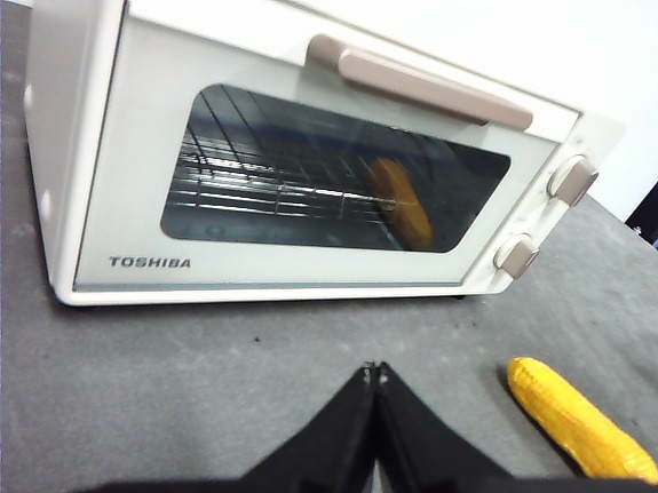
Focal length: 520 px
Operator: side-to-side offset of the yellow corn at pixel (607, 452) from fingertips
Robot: Close to 16.1 cm right.
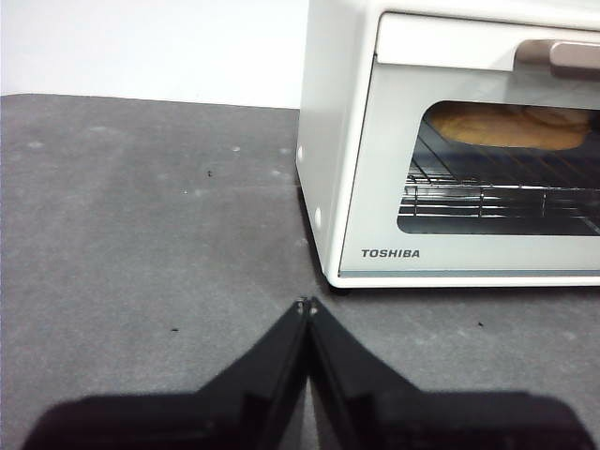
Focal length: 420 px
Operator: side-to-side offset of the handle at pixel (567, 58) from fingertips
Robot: Close to 12.5 cm right.
